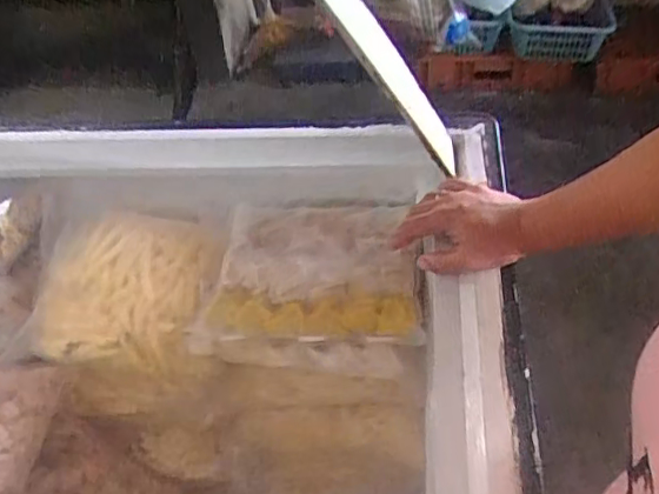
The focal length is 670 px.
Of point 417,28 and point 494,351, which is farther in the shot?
point 417,28

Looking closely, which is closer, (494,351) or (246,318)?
(494,351)

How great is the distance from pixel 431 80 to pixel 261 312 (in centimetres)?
156.3

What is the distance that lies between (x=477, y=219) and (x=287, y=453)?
0.397 meters

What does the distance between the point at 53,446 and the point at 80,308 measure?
202 mm

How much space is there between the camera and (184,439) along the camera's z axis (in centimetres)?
83.6

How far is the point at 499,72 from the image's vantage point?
2.292 m

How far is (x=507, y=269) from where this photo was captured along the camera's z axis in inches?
23.65

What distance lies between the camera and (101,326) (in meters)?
0.732

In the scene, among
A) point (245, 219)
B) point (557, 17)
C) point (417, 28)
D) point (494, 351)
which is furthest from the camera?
point (557, 17)

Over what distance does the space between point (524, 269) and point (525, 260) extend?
0.034ft

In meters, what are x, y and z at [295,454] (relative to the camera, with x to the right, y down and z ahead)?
(-0.041, 0.254, 0.824)

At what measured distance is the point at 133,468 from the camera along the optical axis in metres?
0.821

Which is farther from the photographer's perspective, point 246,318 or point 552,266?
point 246,318

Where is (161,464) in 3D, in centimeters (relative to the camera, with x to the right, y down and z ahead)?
(-21.4, 27.8, 86.4)

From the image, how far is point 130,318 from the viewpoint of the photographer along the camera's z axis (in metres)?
0.726

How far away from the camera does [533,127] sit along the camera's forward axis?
1.871 meters

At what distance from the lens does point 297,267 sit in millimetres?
709

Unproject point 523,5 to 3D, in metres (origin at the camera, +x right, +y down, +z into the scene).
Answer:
(0.617, -0.770, 2.130)

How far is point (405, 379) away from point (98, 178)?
1.424 ft

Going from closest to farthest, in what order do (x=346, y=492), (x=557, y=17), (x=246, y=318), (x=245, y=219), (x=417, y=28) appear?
(x=246, y=318) < (x=245, y=219) < (x=346, y=492) < (x=417, y=28) < (x=557, y=17)

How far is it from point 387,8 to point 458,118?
73.3 centimetres

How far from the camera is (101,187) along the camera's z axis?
31.81 inches
